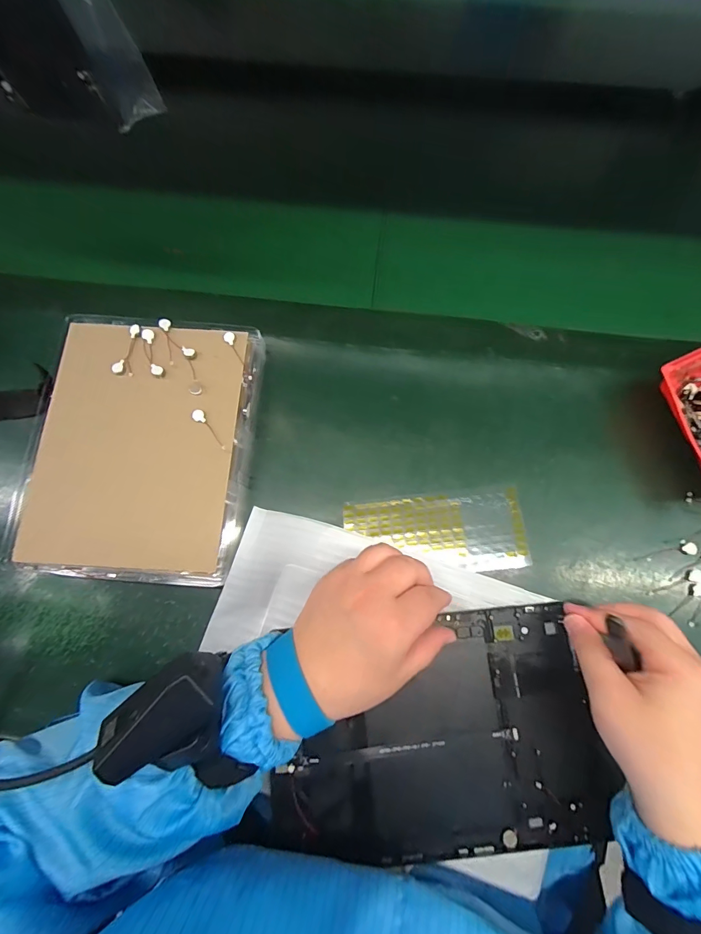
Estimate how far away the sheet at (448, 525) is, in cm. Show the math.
Edges: (343, 528), (521, 513)
Physical size ≈ 15.0 cm
Size in the image = √((521 − 343)² + (528 − 513)²) = 179 px
Focal length ≈ 390 px
Depth = focal length × physical size ÷ size in the image = 390 × 15.0 ÷ 179 = 32.7 cm
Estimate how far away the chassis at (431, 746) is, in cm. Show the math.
Edges: (269, 781), (624, 781)
Physical size ≈ 26.1 cm
Size in the image = 624 − 269 = 355 px
Depth = focal length × physical size ÷ size in the image = 390 × 26.1 ÷ 355 = 28.7 cm
